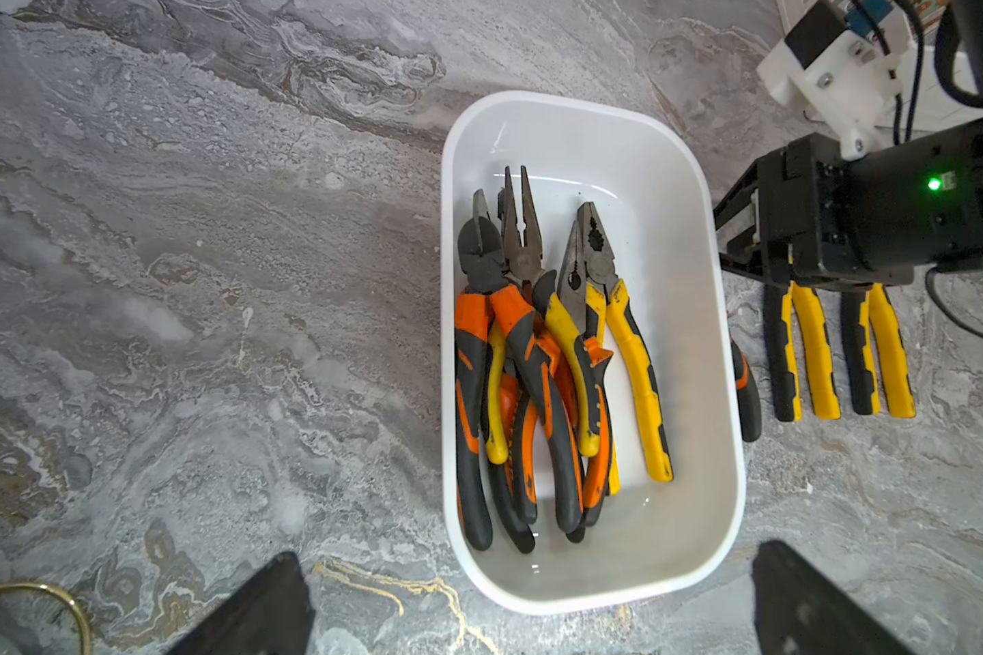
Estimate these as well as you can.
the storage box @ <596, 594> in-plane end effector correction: 3 cm to the right, 12 cm down
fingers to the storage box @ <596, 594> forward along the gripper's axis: 7 cm
